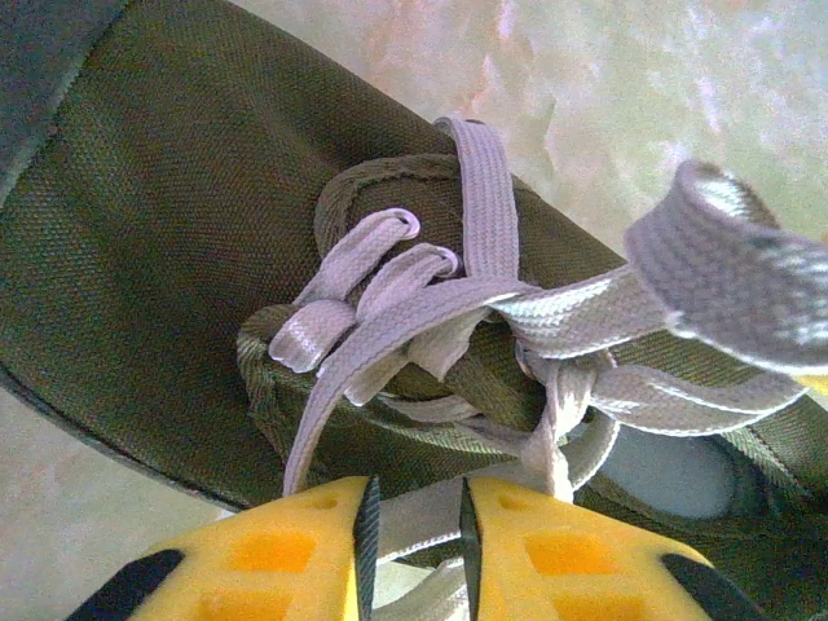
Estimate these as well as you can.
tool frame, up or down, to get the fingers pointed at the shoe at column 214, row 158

Up

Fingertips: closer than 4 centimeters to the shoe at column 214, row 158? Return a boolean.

False

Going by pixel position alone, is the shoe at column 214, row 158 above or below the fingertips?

Above

